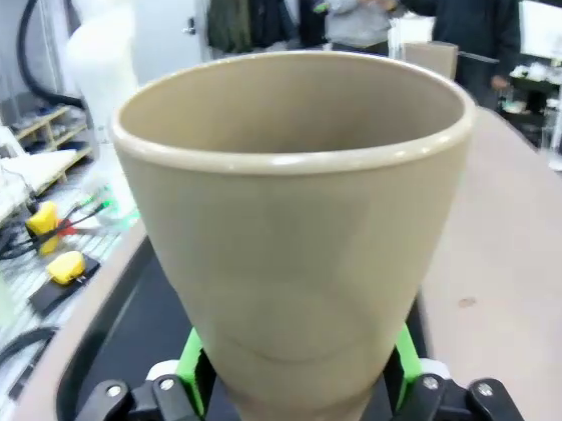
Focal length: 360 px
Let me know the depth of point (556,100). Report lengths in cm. Depth: 214.4 cm.
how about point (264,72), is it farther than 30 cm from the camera no
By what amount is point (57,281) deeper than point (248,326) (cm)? The gap is 46.1 cm.
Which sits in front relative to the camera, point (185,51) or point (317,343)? Point (317,343) is closer to the camera.
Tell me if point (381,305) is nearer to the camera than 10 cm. yes
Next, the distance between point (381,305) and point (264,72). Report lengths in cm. ~7.7 cm
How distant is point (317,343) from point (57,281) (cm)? approx 61.0 cm
